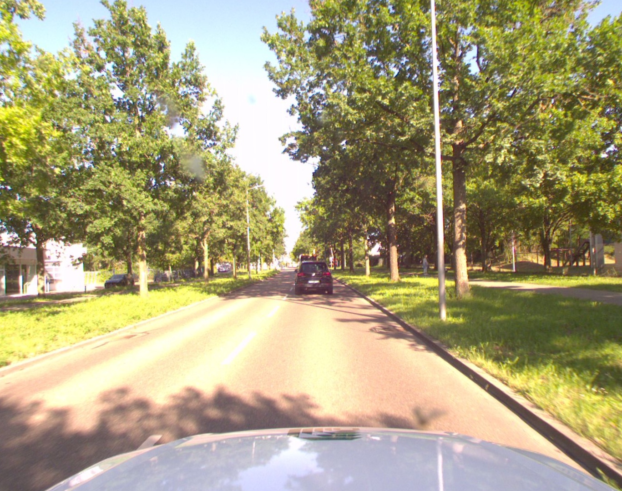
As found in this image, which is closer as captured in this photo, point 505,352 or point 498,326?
point 505,352

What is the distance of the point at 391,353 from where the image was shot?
7338 millimetres

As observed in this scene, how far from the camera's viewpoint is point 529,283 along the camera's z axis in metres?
19.8

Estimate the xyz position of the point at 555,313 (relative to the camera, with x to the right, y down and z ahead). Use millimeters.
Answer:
(5562, 1527, 9907)

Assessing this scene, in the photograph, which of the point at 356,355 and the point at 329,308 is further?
the point at 329,308

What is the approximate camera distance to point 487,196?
27908mm

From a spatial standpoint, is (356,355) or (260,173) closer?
(356,355)

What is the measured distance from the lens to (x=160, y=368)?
676 cm

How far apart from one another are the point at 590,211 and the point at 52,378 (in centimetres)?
2304

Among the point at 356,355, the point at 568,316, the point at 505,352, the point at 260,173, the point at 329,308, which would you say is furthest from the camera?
the point at 260,173

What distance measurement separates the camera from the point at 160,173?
21.0m

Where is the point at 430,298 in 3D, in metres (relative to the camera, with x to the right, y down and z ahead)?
(3.91, 1.73, 14.30)

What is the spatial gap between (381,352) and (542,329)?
329 cm

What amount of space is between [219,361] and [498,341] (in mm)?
4620

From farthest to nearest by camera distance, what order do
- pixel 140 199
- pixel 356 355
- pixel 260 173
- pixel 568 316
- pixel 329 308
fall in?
pixel 260 173
pixel 140 199
pixel 329 308
pixel 568 316
pixel 356 355

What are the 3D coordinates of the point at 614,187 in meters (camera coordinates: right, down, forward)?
(12.33, -2.29, 17.82)

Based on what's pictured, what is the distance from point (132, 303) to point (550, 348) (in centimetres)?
1530

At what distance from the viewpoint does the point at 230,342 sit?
8555mm

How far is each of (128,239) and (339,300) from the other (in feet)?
80.3

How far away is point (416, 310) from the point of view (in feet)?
38.0

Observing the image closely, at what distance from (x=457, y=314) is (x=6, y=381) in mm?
8845

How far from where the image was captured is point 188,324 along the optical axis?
11960 mm

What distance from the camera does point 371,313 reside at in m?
13.0
